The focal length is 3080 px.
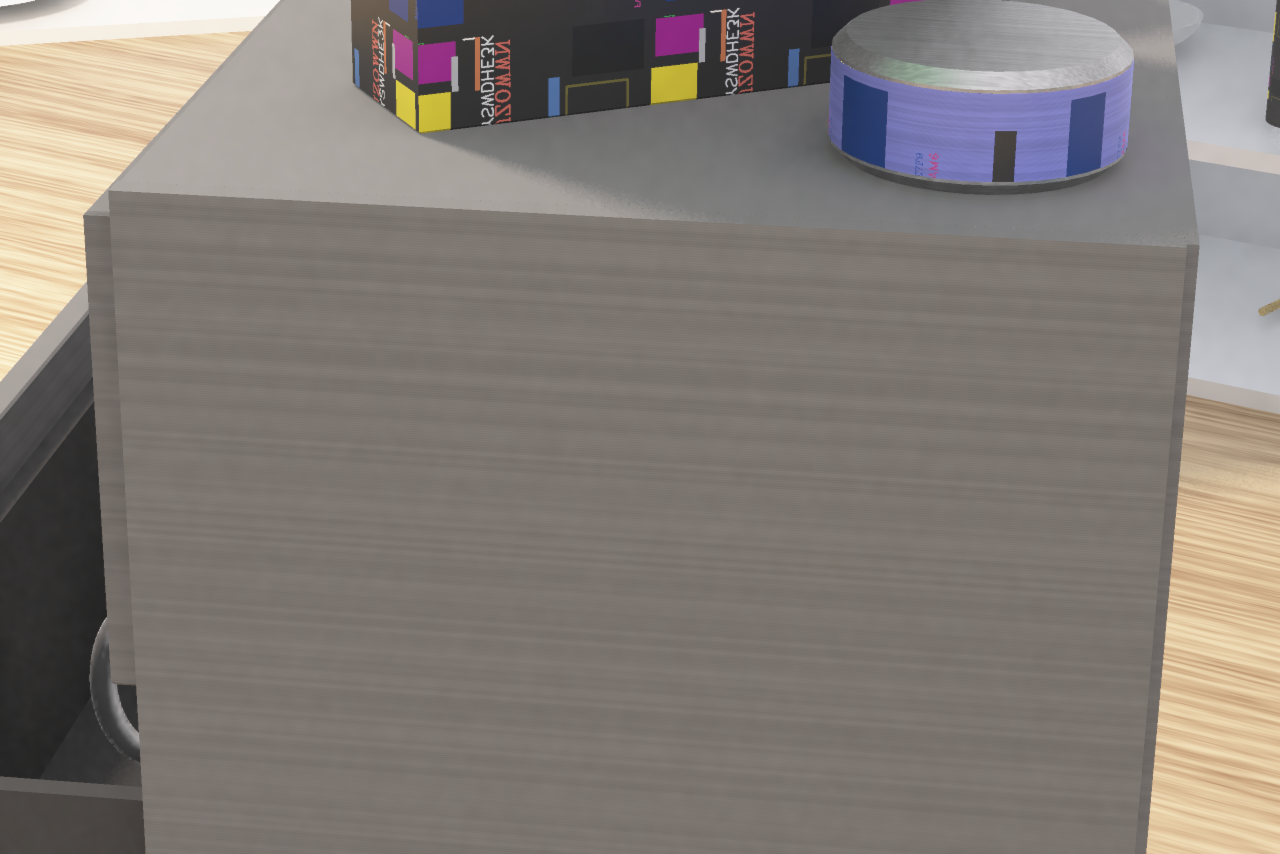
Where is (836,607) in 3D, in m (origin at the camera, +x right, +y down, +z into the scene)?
(0.055, 0.050, 0.859)

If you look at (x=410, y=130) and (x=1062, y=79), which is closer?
(x=1062, y=79)

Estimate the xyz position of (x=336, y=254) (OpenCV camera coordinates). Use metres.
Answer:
(-0.083, -0.047, 0.837)

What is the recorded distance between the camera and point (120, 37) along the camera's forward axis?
2774 millimetres

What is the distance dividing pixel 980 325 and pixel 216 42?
2.028m

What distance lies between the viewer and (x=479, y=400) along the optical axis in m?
0.848

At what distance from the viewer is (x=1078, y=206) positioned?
32.98 inches

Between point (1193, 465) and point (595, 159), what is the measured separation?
3.606 ft

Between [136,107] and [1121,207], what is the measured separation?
1.839 meters

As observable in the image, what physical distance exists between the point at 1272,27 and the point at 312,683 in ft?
4.785

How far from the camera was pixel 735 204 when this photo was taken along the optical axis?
0.835m

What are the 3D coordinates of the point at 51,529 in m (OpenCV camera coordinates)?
(-0.225, 0.039, 1.175)

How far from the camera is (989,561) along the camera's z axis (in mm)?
847

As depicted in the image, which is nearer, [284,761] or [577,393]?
[577,393]

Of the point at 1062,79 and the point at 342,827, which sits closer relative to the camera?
the point at 1062,79

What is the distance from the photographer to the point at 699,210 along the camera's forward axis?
2.724 feet

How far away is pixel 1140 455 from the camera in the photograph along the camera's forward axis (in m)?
0.830

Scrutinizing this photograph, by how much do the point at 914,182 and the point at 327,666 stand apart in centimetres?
21.8

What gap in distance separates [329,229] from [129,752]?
1.189ft

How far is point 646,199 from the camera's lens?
0.838 meters

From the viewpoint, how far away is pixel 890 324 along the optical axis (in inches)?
32.46
